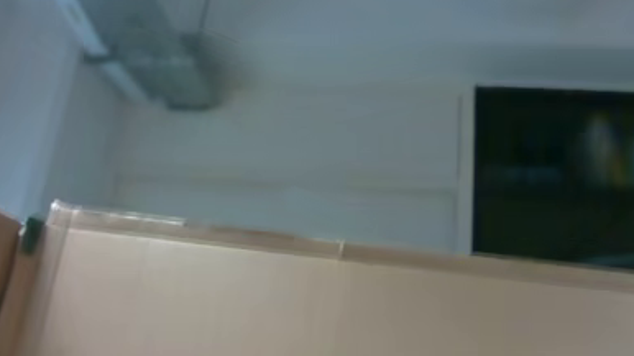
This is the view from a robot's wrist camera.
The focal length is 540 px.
Out of the surface at (605, 199) and the plain tan panel at (347, 351), closest to the camera is the plain tan panel at (347, 351).
Out of the surface at (583, 12) and the surface at (36, 340), closest to the camera is the surface at (36, 340).
Out of the surface at (519, 184) and the surface at (286, 343), closest to the camera is the surface at (286, 343).
Out of the surface at (192, 355) and the surface at (509, 143), closest to the camera is the surface at (192, 355).
